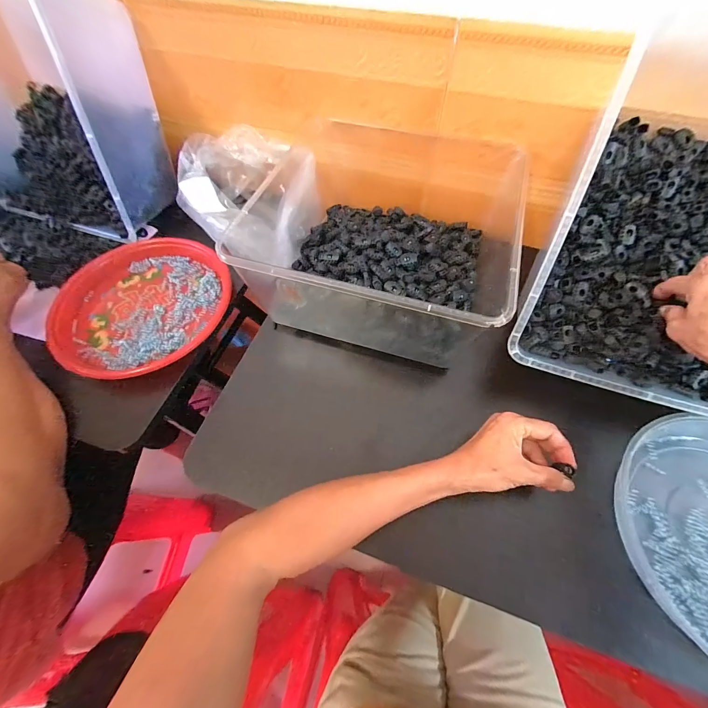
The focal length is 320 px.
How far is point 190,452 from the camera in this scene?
37.1cm

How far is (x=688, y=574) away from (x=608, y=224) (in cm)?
36.7

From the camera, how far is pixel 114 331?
0.453m

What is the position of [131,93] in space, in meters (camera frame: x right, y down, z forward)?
(-0.346, -0.406, 0.502)

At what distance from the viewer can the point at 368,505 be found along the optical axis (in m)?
0.294

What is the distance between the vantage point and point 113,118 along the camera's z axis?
0.466 m

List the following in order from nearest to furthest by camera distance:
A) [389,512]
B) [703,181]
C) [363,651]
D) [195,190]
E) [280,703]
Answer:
[389,512], [703,181], [363,651], [195,190], [280,703]

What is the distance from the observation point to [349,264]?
408mm

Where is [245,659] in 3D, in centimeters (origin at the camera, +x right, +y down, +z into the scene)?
(-7.6, 21.4, 22.6)

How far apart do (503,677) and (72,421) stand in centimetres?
59.2

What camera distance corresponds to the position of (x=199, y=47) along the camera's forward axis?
50.7 cm

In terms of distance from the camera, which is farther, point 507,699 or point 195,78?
point 195,78

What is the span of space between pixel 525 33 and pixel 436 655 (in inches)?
29.20

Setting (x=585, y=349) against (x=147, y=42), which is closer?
(x=585, y=349)

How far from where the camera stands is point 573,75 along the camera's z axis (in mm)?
351

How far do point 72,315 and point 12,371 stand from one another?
0.401 feet

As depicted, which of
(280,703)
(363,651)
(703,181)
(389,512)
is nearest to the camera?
(389,512)

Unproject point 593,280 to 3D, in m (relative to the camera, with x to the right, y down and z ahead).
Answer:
(0.269, -0.083, 0.363)

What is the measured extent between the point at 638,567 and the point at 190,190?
0.715m

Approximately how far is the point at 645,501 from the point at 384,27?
0.600m

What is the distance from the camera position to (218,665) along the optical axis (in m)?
0.207

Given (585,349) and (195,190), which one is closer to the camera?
(585,349)

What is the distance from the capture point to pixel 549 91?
368mm
